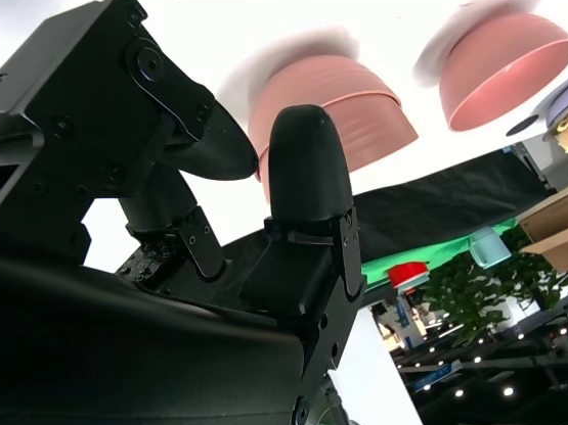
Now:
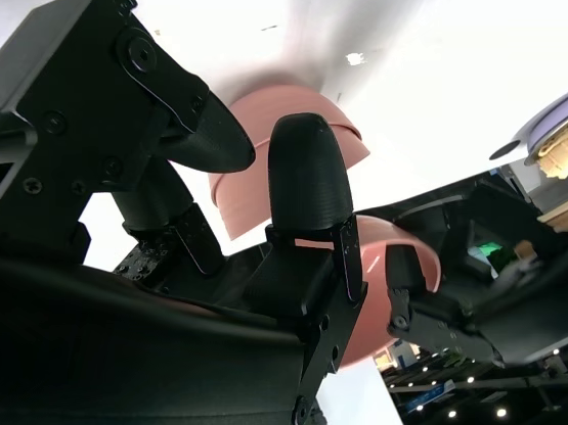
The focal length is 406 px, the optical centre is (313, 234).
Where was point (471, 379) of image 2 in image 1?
[478, 359]
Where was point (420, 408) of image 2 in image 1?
[427, 387]
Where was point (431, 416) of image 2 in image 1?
[438, 395]
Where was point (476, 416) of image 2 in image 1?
[483, 395]
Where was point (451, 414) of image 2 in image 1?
[459, 393]
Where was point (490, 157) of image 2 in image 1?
[507, 134]
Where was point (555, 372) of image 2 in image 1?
[562, 351]
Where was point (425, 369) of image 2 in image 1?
[432, 349]
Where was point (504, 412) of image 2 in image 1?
[510, 391]
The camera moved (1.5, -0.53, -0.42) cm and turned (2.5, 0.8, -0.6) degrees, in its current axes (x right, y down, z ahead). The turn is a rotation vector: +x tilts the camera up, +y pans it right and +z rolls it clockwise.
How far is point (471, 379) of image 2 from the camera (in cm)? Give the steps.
In image 1: (478, 359)
Lens distortion: small
With the camera's turn undone = (478, 359) rotated by (-2.5, -0.8, 0.6) degrees = (472, 380)
Parallax in x = 472 - 471 = 1 px, too small to triangulate
Depth: about 521.3 cm
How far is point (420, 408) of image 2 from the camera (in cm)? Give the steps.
In image 1: (427, 387)
Lens distortion: small
With the camera's turn undone = (427, 387) rotated by (-2.5, -0.8, 0.6) degrees = (421, 408)
Parallax in x = 421 - 420 = 1 px, too small to triangulate
Depth: about 534.8 cm
